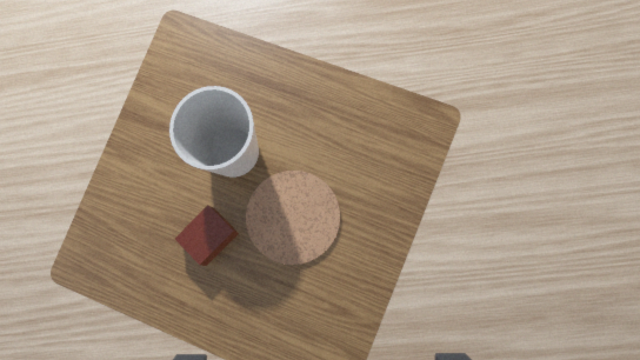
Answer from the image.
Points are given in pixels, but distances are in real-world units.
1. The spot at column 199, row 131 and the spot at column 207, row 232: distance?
around 9.2 cm
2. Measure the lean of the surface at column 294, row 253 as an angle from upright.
around 90 degrees
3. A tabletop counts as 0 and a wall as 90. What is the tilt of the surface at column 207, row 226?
around 0 degrees
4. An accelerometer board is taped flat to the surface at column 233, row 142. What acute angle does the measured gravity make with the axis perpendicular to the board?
around 0 degrees
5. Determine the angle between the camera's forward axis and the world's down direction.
around 12 degrees
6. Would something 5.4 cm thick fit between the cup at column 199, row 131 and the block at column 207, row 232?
no
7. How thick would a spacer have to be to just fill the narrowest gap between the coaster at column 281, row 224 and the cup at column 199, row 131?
around 1.7 cm
